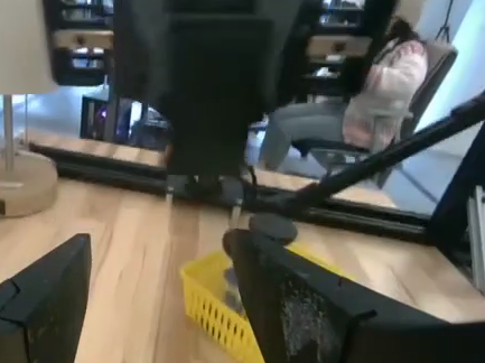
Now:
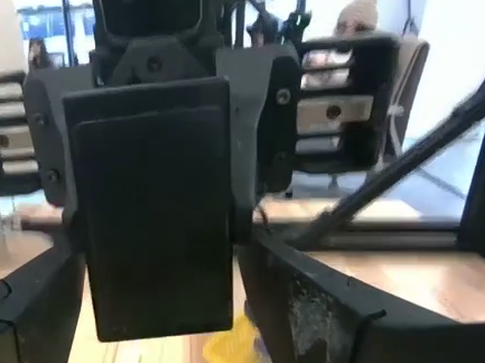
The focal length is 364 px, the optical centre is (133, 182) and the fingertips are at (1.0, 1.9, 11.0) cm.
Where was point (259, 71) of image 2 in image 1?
[290, 8]
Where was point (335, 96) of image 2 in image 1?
[343, 35]
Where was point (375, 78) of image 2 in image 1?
[377, 26]
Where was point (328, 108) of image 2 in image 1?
[336, 43]
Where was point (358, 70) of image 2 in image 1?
[365, 16]
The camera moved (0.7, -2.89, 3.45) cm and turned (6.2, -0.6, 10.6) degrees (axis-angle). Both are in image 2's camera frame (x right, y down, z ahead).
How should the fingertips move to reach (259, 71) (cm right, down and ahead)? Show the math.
Match in image 1: (290, 8)
Lens distortion: small
With the camera's turn undone = (290, 8) rotated by (-6.2, 0.6, -10.6) degrees = (257, 29)
Parallax in y = 29 - 71 = -42 px
Pixels from centre = 29 - 182 = -153 px
Depth = (focal length * move down - pixels from centre * move ahead) / parallax = (364 * (-2.89) - (-153) * 3.45) / (-42) = (-1051.96 - (-527.85)) / (-42) = -524.11 / (-42) = 12.5 cm
Right of the camera = (x - centre x) * depth / focal length = (259 - 133) * 12.5 / 364 = 4.3 cm
Down from the camera = (y - centre y) * depth / focal length = (71 - 182) * 12.5 / 364 = -3.8 cm
From the fingertips = (right, down, depth) - fingertips = (4.3, -3.8, 12.5) - (1.0, 1.9, 11.0) = (3.3, -5.7, 1.5) cm
Between the fingers? no
